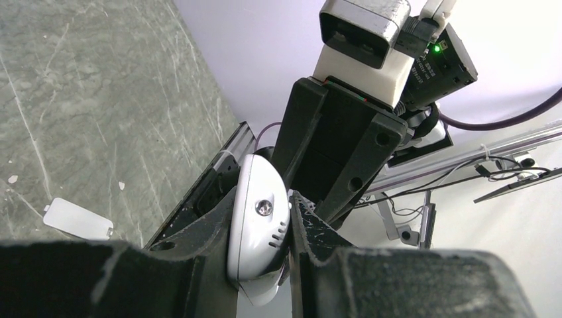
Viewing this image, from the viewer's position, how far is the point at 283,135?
19.0 cm

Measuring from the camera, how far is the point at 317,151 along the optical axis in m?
0.20

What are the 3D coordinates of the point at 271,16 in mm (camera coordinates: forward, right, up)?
(653, -20, 332)

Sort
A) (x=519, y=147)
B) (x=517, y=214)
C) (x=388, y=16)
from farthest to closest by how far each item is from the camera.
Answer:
(x=517, y=214)
(x=519, y=147)
(x=388, y=16)

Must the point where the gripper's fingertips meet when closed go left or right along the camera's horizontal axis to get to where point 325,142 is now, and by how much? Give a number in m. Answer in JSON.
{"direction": "right", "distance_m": 0.037}

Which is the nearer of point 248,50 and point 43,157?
point 43,157

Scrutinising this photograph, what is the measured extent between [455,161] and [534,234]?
0.60 m

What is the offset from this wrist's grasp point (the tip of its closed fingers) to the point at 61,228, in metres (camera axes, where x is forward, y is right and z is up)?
(0.107, -0.192, -0.044)

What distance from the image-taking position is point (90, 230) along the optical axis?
27.9 cm

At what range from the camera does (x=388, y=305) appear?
1.21 inches

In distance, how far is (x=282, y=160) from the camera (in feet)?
0.63

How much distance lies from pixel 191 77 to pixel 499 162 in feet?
2.50

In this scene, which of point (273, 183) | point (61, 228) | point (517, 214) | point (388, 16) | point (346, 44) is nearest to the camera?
point (273, 183)

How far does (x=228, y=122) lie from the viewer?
0.68m

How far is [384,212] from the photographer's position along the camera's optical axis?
825 mm

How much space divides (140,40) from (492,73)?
781mm

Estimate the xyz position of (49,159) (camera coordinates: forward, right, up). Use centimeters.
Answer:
(27.0, -22.0, 0.1)

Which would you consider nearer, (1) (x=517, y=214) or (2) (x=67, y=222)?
(2) (x=67, y=222)

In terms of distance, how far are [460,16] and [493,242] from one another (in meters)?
0.84

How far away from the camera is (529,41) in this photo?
65.0cm

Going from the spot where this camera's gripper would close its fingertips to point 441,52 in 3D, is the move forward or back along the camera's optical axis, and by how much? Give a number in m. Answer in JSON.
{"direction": "forward", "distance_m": 0.055}

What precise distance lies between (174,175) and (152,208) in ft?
0.24

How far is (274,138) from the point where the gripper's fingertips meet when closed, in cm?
64.9

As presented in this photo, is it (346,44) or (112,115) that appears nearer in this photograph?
(346,44)

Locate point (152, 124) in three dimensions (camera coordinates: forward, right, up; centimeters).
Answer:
(42.6, -19.1, 5.4)

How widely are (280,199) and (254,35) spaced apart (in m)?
0.66

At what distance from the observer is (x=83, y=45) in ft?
1.16
